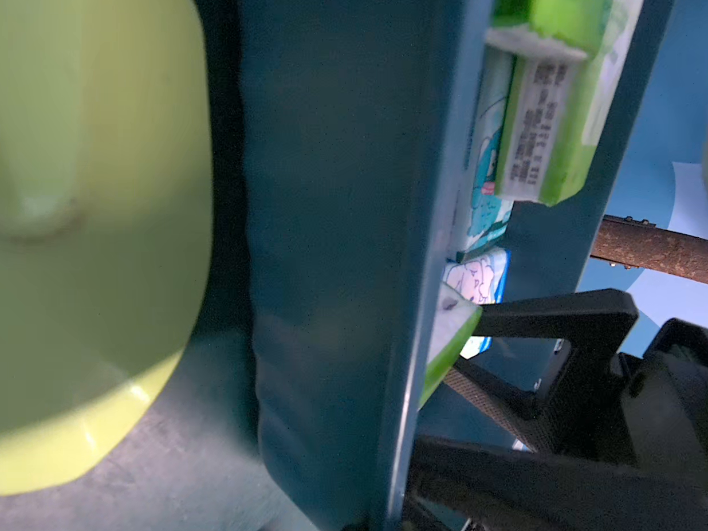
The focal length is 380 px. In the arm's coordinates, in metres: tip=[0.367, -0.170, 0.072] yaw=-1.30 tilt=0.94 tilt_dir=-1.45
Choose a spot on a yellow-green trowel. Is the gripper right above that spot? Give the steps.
Yellow-green trowel: pixel (21, 208)
Where the gripper would land: (235, 407)
Offset right in the image ≈ -0.028 m
Offset up in the image ≈ 0.073 m
Image right, in the arm's axes = (cos(yaw), sin(yaw)) = (cos(-1.30), sin(-1.30)) = (0.267, -0.964)
Image up, in the arm's axes = (-sin(yaw), cos(yaw)) = (0.964, 0.267)
Move = offset right · image right + offset up · image up = -0.028 · (0.267, -0.964) + 0.073 · (0.964, 0.267) = (0.063, 0.046) m
Goal = tip + move = (0.367, -0.170) + (0.063, 0.046) = (0.430, -0.124) m
Distance to move = √(0.063² + 0.046²) = 0.078 m
Lined up (within 0.02 m)? 0.078 ≥ 0.02, so no
